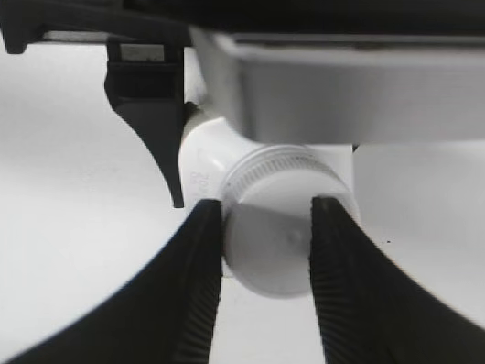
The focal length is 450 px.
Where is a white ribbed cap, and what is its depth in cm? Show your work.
Position in the image: (269, 191)
Edge pixels: (237, 278), (318, 160)
Size in the image = sqrt((318 - 237)**2 + (278 - 160)**2) = 143 px
True size ~ 4.2 cm
Distance = focal length * true size / size in the image = 450 * 4.2 / 143 = 13.2 cm
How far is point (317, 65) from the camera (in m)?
0.067
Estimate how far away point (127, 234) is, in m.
0.249
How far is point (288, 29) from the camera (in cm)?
6.8
